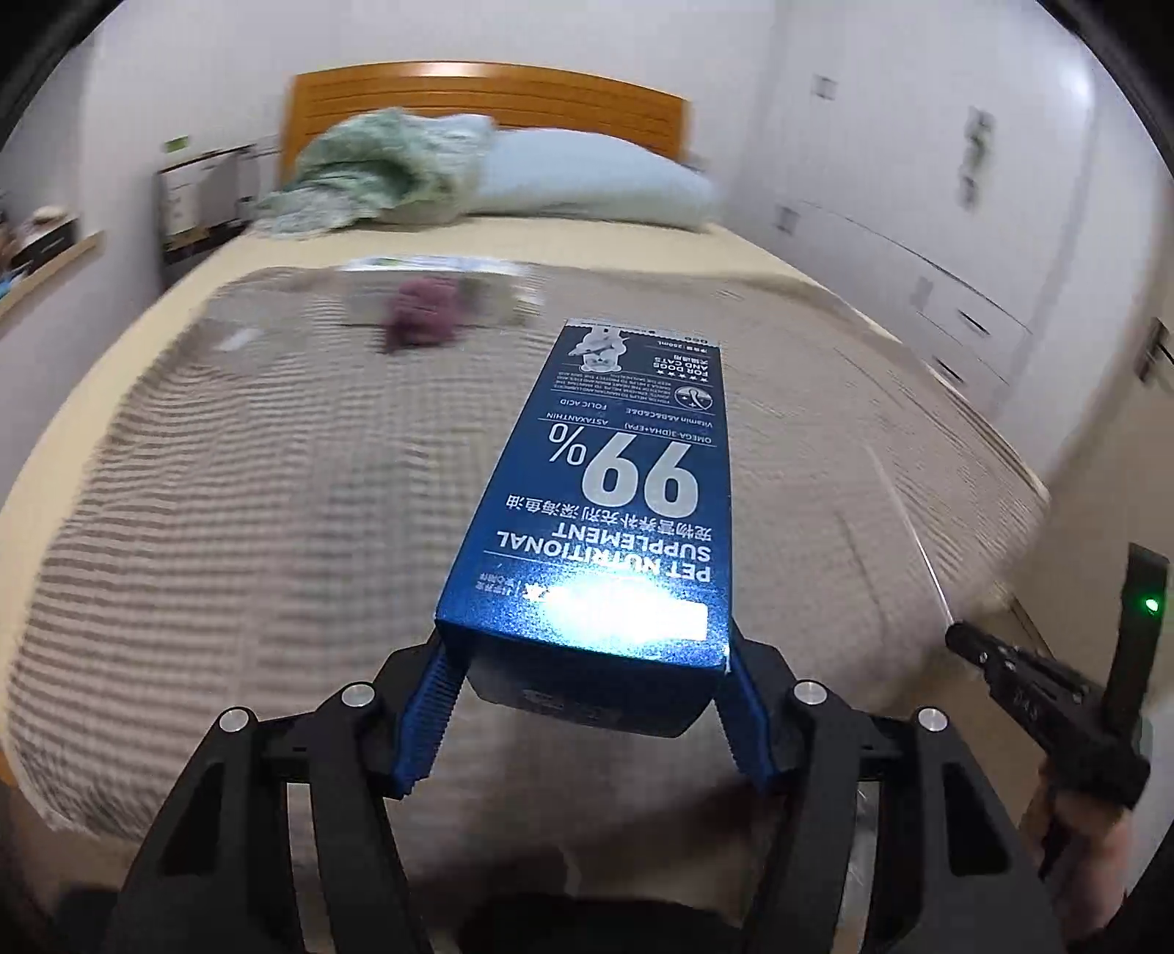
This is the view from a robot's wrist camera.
- How much is the width of the blue box at (585, 597)?
- roughly 0.054m
- Give me the range from the camera to the blue box at (585, 597).
- roughly 0.084m
- Find the real distance, not the image one, between the green blanket at (397, 166) and the blue box at (585, 597).
- roughly 1.107m
- What is the depth value of the green blanket at (397, 166)?
- roughly 0.770m
